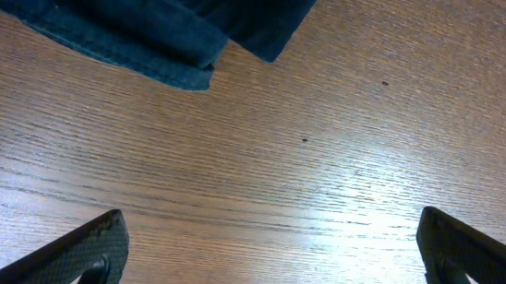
From the tips of the fingers, how far is it to the dark navy garment located at (163, 16) (centimetres)? Digits only.
7.8
